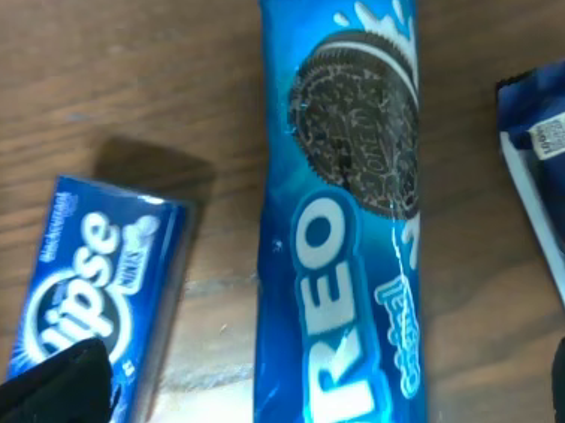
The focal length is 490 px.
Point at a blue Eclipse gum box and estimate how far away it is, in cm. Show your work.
Pixel: (111, 256)
Edge pixels: (26, 303), (167, 337)
Size in pixels = √((167 − 26)² + (337 − 303)²) = 145 px
Real size ≈ 4.1 cm
Distance from the camera = focal length × real size ÷ size in pixels = 490 × 4.1 ÷ 145 = 13.9 cm
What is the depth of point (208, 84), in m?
0.16
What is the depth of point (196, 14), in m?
0.16
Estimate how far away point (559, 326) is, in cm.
15.6
